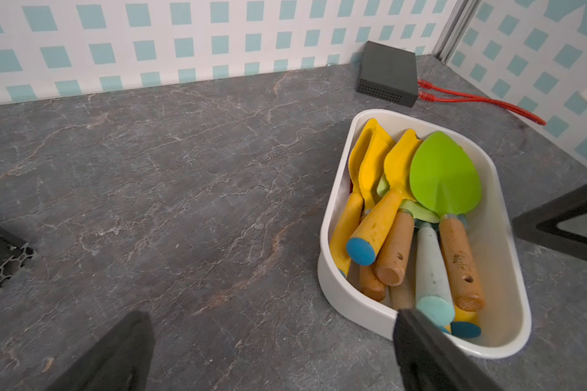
how far left-right is the white storage box @ 505,315 relative to the hand
[A] right: 18.5 cm
[B] left: 18.5 cm
[A] right: 18.5 cm
Given the gripper's current pointing direction, how far ahead of the fingertips is the white storage box @ 505,315?
[A] 5.0 cm
[B] 9.0 cm
[B] 9.0 cm
